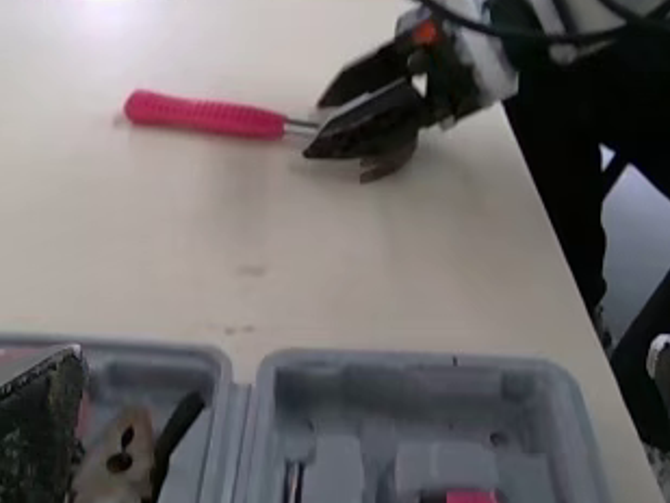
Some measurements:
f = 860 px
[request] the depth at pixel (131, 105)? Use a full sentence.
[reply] Pixel (131, 105) lies at roughly 19.6 in from the camera.
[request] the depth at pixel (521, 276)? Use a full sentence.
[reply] Pixel (521, 276) lies at roughly 15.4 in from the camera.
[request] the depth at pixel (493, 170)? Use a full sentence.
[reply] Pixel (493, 170) lies at roughly 18.5 in from the camera.
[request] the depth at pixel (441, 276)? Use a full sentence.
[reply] Pixel (441, 276) lies at roughly 15.3 in from the camera.
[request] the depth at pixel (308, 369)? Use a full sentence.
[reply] Pixel (308, 369) lies at roughly 12.1 in from the camera.
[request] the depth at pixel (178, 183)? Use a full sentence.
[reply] Pixel (178, 183) lies at roughly 17.8 in from the camera.
